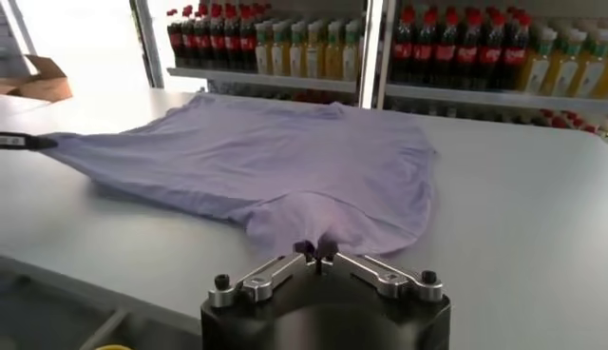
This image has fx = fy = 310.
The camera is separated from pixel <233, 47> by 129.0 cm.
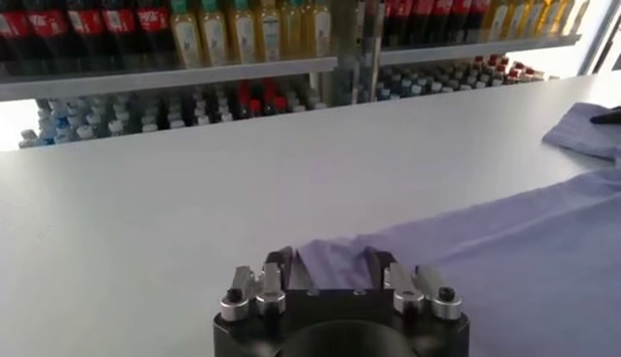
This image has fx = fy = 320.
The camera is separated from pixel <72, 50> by 72.6 cm.
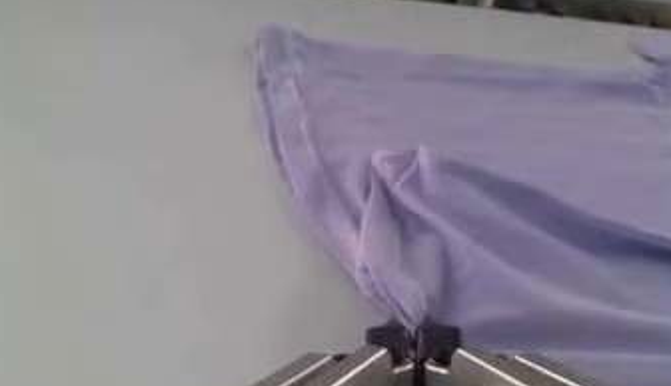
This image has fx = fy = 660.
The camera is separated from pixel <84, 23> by 41.4 cm.
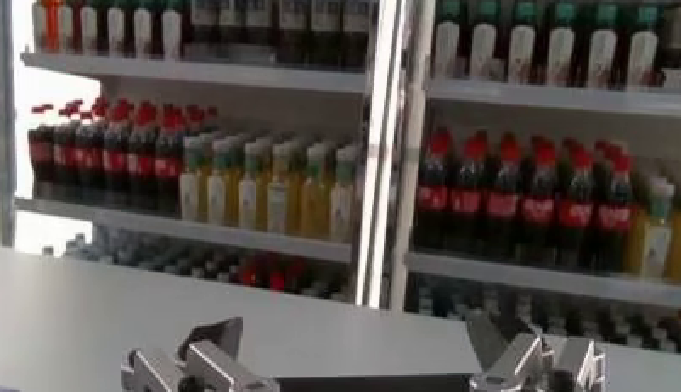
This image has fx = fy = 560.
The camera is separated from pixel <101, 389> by 45.2 cm.
